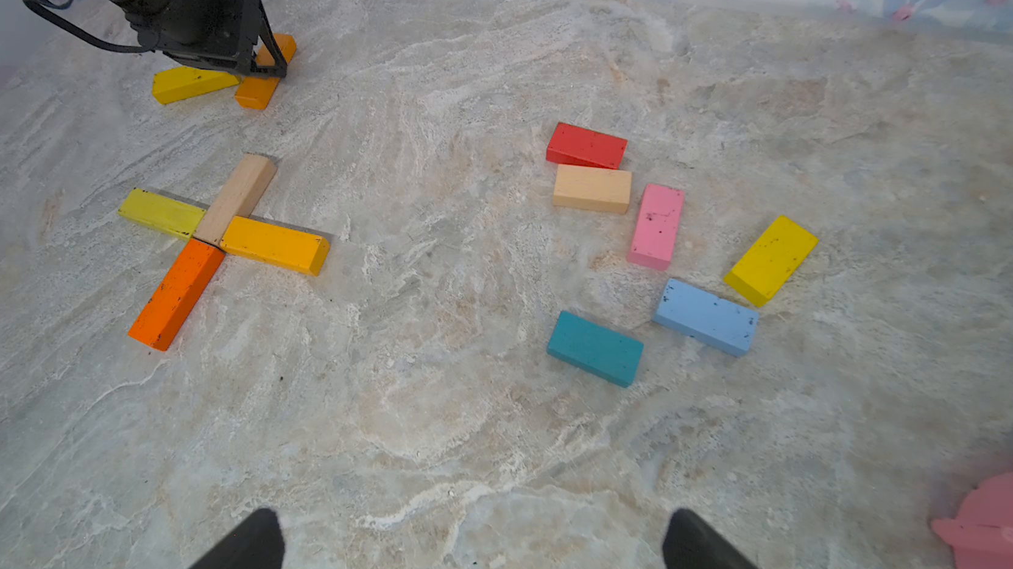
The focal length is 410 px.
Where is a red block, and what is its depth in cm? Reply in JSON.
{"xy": [582, 148], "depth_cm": 34.6}
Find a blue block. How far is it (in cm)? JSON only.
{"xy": [594, 348], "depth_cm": 28.5}
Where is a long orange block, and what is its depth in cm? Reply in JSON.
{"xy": [159, 322], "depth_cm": 32.9}
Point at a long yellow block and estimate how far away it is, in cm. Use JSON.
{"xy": [281, 246], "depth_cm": 34.1}
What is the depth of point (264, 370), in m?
0.32
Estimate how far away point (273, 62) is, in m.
0.42
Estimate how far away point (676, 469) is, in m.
0.26
